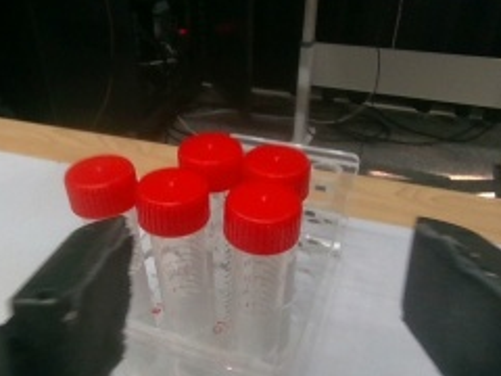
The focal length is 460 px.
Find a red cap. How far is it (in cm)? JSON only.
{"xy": [172, 189], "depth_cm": 12.5}
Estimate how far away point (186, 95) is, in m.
2.04
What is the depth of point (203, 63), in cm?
210.1
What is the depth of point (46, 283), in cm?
7.2
